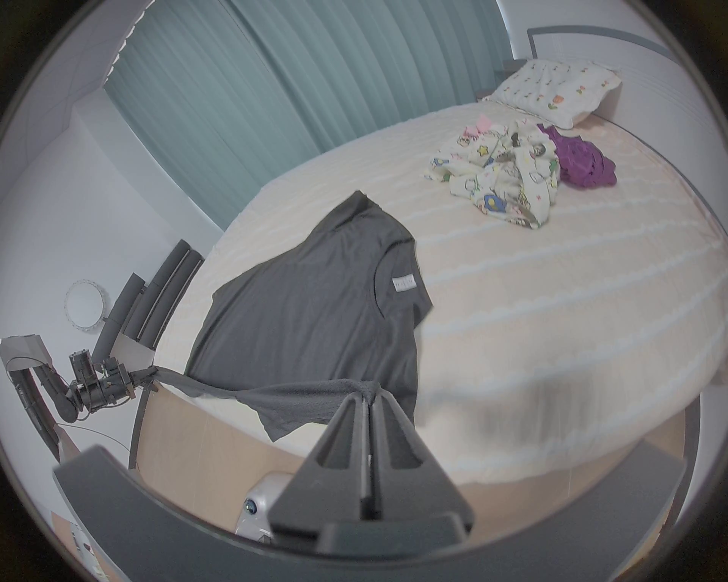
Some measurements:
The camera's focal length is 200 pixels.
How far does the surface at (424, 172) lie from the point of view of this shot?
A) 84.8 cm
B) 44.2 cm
B
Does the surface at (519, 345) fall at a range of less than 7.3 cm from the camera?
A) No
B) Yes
A
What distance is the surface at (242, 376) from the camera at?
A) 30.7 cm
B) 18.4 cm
A
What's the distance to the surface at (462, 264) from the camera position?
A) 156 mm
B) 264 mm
B
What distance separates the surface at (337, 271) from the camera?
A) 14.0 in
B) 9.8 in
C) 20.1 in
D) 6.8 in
A
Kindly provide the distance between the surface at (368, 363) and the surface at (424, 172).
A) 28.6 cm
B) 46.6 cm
B
